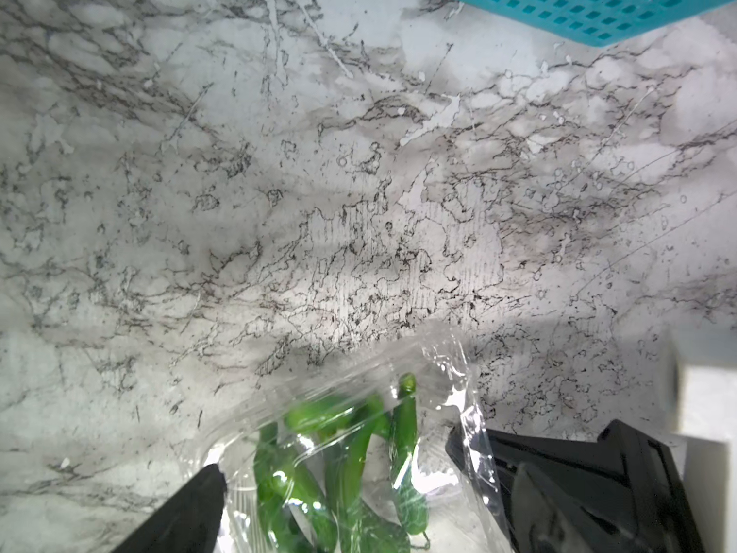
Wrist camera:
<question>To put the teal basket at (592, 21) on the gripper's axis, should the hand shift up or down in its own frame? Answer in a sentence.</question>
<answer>It's up.</answer>
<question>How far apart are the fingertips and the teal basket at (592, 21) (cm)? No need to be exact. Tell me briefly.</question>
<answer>Looks like 25 cm.</answer>
